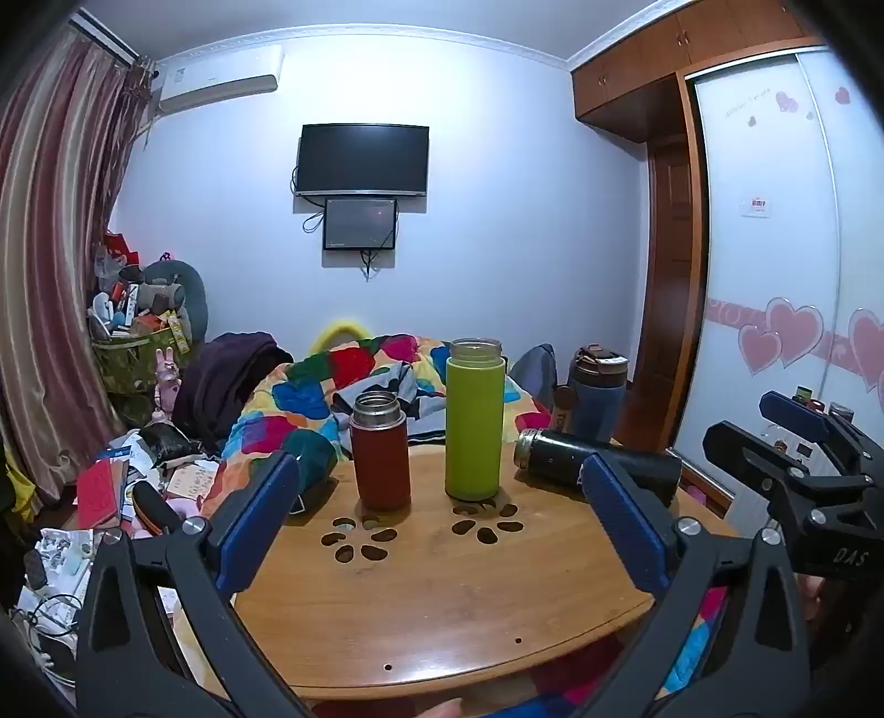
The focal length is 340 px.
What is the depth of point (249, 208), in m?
1.595
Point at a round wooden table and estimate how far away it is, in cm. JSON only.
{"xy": [442, 596], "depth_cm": 23.4}
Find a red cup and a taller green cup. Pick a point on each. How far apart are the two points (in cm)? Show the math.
Red cup: pixel (382, 450), depth: about 32.5 cm
Taller green cup: pixel (474, 419), depth: about 34.3 cm
Offset in the image plane: about 9.8 cm
Depth offset = 34.3 - 32.5 = 1.8 cm
Straight-line distance = sqrt(offset in the image plane^2 + depth offset^2) = sqrt(9.8^2 + 1.8^2) = 10.0 cm
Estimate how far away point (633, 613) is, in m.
0.189
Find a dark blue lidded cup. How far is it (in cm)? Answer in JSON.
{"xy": [597, 395], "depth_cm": 40.0}
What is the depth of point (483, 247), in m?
1.987
